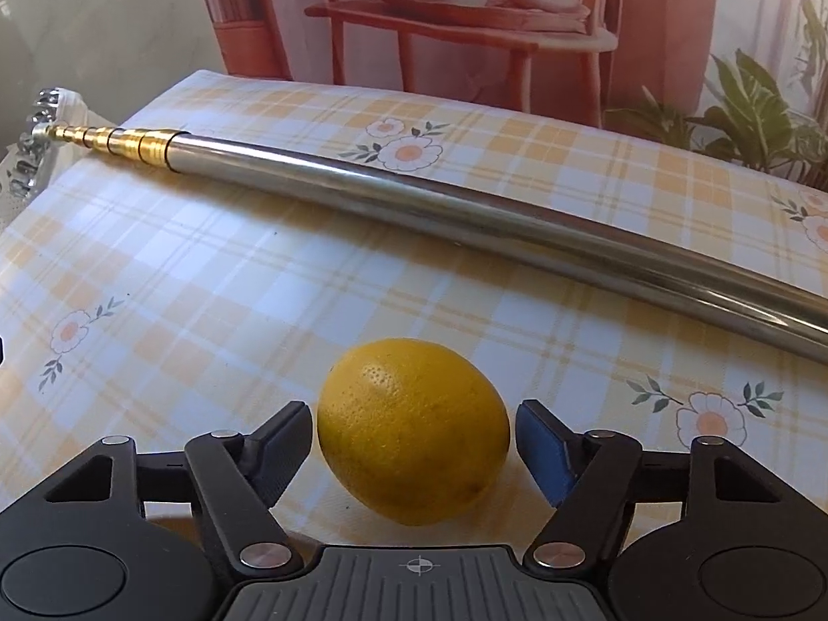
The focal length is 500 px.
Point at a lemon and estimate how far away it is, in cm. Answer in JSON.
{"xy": [412, 427], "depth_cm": 11.5}
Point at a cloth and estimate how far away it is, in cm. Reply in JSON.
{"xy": [163, 309], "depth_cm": 24.0}
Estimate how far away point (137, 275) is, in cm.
26.0
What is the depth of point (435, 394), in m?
0.12
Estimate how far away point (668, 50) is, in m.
0.47
